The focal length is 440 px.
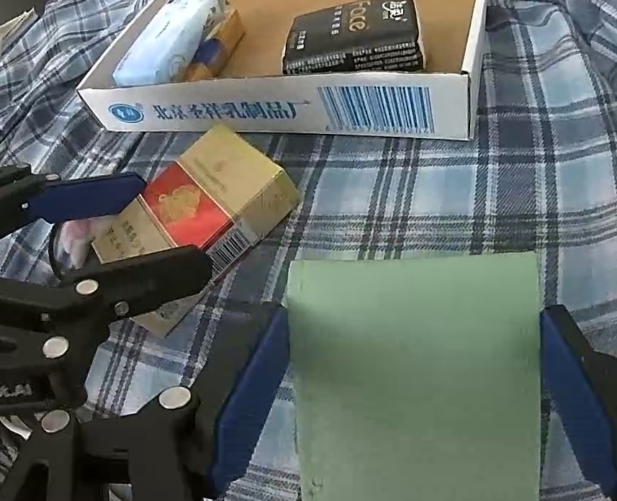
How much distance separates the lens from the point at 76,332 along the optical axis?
114mm

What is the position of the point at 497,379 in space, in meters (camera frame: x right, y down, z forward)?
(0.049, 0.036, 0.107)

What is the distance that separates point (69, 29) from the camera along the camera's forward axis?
389 mm

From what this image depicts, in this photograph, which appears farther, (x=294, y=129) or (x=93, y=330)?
(x=294, y=129)

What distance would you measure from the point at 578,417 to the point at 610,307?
7.4cm

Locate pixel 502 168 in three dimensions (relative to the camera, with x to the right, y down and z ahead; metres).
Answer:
(0.082, -0.034, 0.173)

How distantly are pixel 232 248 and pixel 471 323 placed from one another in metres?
0.106

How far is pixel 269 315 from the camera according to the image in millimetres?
115

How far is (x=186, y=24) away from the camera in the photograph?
0.230 metres

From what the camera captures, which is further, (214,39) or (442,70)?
(214,39)

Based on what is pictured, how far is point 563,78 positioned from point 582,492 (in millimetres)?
189

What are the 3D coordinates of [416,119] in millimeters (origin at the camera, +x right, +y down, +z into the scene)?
(46, -57, 182)

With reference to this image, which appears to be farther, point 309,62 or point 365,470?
point 309,62

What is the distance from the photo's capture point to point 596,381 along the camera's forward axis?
73 mm

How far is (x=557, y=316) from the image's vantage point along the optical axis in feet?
0.321

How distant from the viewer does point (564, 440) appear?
11.6 cm

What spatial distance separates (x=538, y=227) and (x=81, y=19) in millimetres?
496

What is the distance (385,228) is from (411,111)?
0.052 m

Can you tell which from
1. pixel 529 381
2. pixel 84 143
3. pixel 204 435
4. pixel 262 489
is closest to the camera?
pixel 204 435

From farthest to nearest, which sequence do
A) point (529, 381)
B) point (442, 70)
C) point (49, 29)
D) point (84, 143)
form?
point (49, 29)
point (84, 143)
point (442, 70)
point (529, 381)

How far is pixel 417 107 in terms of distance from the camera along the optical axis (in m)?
0.175

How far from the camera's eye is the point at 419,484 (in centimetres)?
10.7

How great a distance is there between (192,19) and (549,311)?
24.0 centimetres
